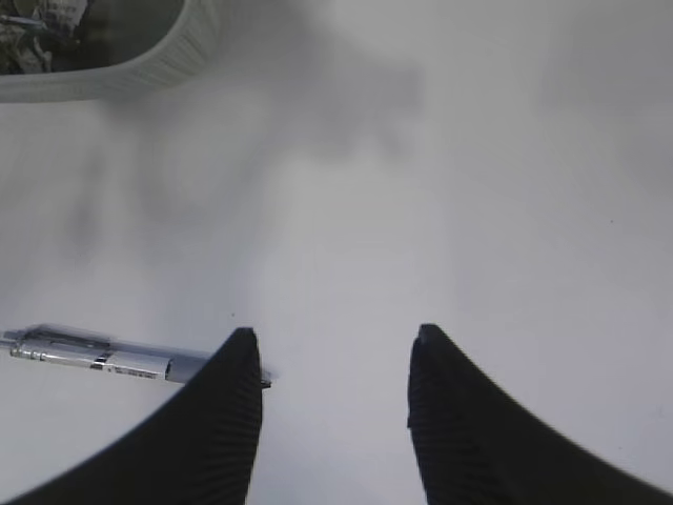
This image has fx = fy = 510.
- Tell me the gap between the fingertips and the grey pen. In millimeters, please.
- 203 millimeters
